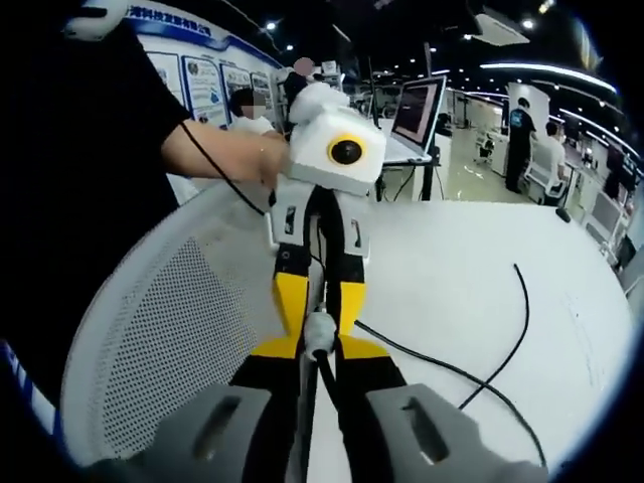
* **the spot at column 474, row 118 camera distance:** 363.7 cm
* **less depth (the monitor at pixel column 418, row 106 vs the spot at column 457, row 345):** the spot at column 457, row 345
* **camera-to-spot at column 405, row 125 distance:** 62.0 cm
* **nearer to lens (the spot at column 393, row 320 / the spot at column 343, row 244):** the spot at column 343, row 244
